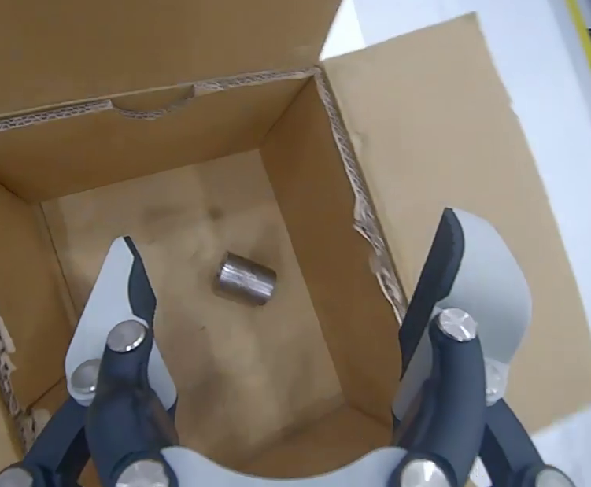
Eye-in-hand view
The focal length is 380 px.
The small metal cylinder located at 245,279 — depth in inches? -> 14.2 inches
The point at 201,328 — depth in inches? -> 14.3 inches
The point at 500,53 — depth in inches? -> 56.5 inches
